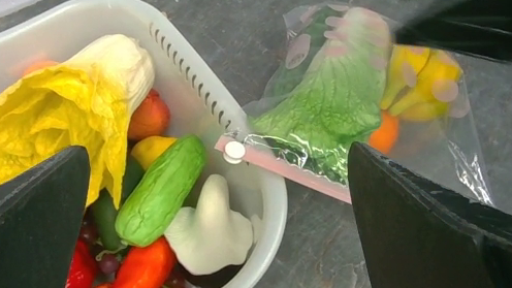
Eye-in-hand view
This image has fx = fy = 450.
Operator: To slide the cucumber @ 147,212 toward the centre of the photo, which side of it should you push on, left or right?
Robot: Left
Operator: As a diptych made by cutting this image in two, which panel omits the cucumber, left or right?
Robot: Right
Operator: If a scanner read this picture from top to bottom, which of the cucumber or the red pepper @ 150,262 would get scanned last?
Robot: The red pepper
